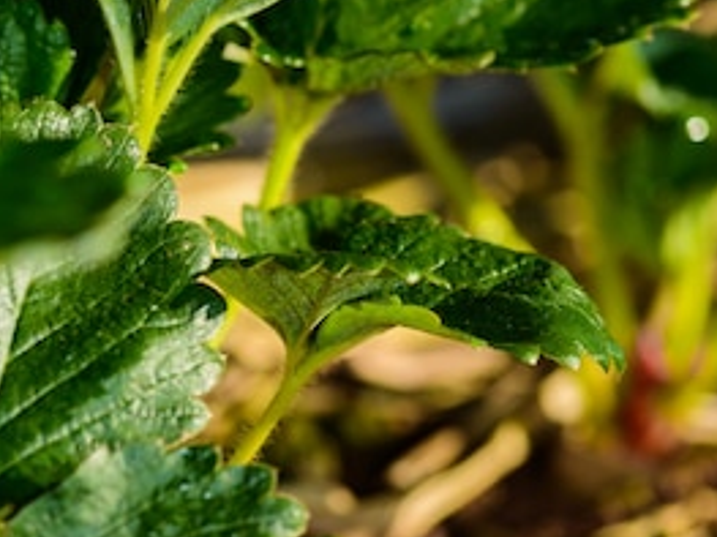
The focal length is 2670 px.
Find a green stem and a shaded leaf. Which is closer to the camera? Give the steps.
Green stem: at (592, 192), depth ≈ 56.0 cm
Shaded leaf: at (473, 14), depth ≈ 43.8 cm
Comparison: 43.8 < 56.0
Closer to the camera: shaded leaf
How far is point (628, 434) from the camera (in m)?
0.562
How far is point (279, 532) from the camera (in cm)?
35.5
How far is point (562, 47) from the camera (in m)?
0.432
